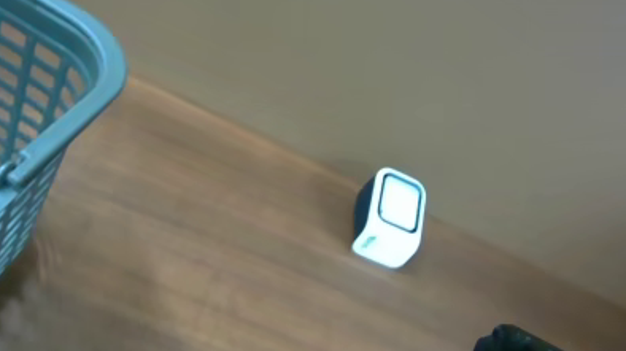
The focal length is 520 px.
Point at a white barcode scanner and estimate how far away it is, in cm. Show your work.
Location: (393, 194)
Opposite edges: (384, 263), (393, 170)
Apparent span = √((393 − 384)² + (263 − 170)²) = 93 px
True span ≈ 14.2 cm
Distance = focal length × true span / apparent span = 520 × 14.2 / 93 = 79.4 cm
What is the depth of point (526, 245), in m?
0.913
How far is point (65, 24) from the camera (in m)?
0.410
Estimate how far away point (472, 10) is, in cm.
65.4
